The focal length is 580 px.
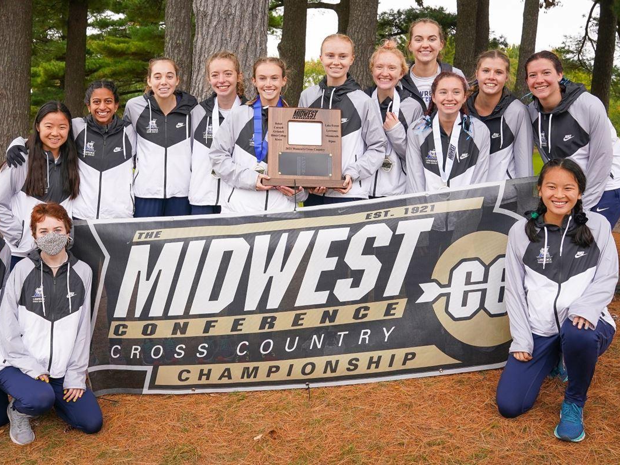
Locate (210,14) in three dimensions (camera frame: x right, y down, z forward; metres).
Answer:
(-0.95, -2.08, 5.51)

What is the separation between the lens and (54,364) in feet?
12.0

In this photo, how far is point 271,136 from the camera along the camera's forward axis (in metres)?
4.14

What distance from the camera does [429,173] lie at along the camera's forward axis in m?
4.34

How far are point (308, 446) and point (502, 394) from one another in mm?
1258

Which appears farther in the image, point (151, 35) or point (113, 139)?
point (151, 35)

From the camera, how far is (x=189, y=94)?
4768mm

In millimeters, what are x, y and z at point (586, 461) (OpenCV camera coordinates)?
(1522, 1261, 3270)

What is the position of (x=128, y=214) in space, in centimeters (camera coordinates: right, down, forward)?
(-138, -14, 441)

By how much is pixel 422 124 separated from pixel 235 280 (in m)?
1.79

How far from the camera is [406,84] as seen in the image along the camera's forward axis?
4.75 m

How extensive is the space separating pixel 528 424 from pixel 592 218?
1.35 metres

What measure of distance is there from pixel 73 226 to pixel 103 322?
708 mm

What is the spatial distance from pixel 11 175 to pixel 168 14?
17.4 ft

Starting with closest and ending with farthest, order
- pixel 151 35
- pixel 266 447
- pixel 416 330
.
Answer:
1. pixel 266 447
2. pixel 416 330
3. pixel 151 35

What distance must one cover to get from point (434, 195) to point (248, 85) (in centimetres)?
234

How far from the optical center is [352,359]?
13.6 feet

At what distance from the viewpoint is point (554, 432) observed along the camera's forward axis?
353cm

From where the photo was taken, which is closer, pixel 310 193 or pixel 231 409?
pixel 231 409

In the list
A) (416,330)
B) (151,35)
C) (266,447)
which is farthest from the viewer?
(151,35)

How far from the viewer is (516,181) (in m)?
4.22

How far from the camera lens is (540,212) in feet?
12.5

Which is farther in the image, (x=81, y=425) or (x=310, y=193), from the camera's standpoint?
(x=310, y=193)
